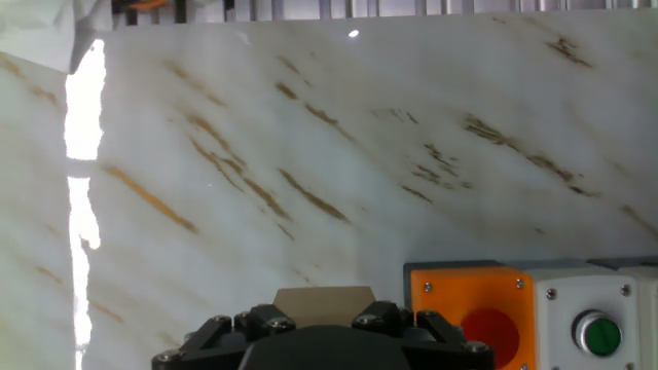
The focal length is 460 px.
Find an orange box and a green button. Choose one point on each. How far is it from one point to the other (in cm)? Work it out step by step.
Orange box: pixel (480, 296), depth ≈ 32.1 cm
Green button: pixel (601, 332), depth ≈ 30.2 cm
Difference across the image ≈ 7.5 cm
Depth difference = 32.1 - 30.2 = 1.9 cm
Distance = sqrt(difference across the image^2 + depth difference^2) = sqrt(7.5^2 + 1.9^2) = 7.7 cm
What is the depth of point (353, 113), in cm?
38.4
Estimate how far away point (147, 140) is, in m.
0.379
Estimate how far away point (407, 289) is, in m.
0.378
